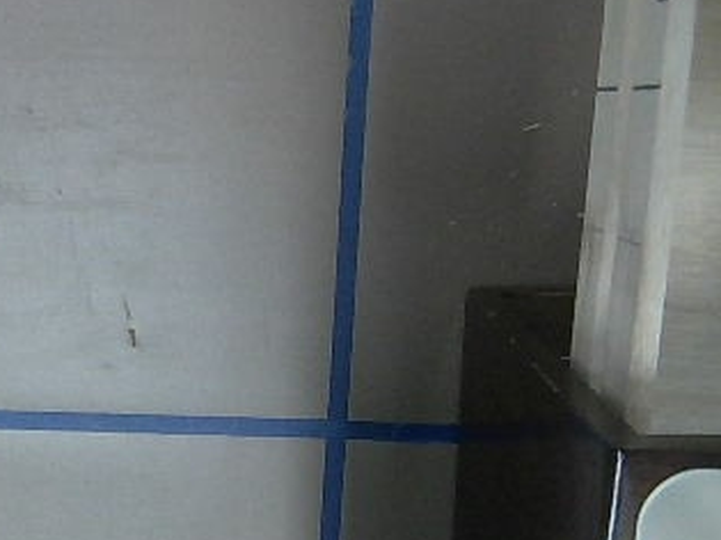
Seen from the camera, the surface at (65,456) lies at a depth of 521mm.
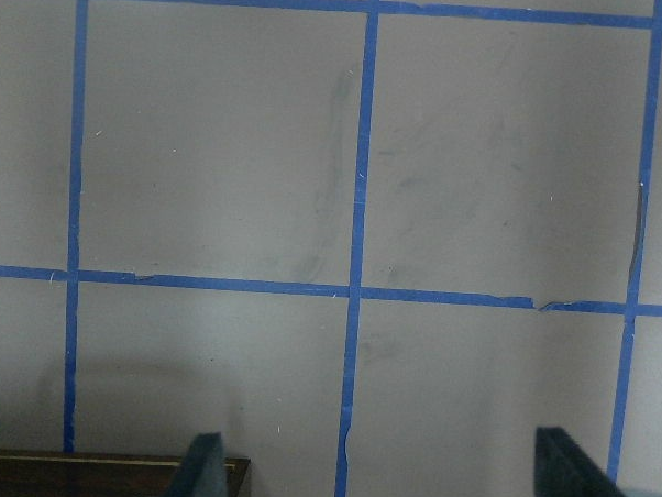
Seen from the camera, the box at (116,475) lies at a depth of 418mm.
